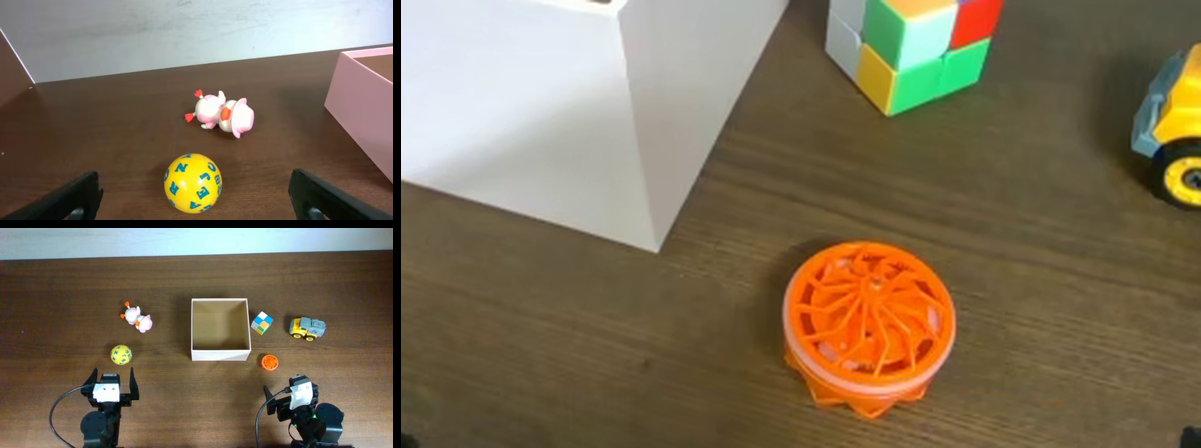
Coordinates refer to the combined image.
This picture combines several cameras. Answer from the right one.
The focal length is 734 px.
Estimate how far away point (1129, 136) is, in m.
0.309
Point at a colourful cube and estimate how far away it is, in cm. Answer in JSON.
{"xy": [918, 19], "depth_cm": 27.2}
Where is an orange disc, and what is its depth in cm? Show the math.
Position in the image: (871, 325)
Edges: (782, 304), (949, 350)
Span in the image = sqrt((949 - 782)^2 + (350 - 304)^2) = 173 px
Actual span ≈ 5.1 cm
Depth = focal length * actual span / span in the image = 734 * 5.1 / 173 = 21.6 cm
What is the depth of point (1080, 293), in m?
0.257
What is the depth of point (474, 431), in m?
0.218
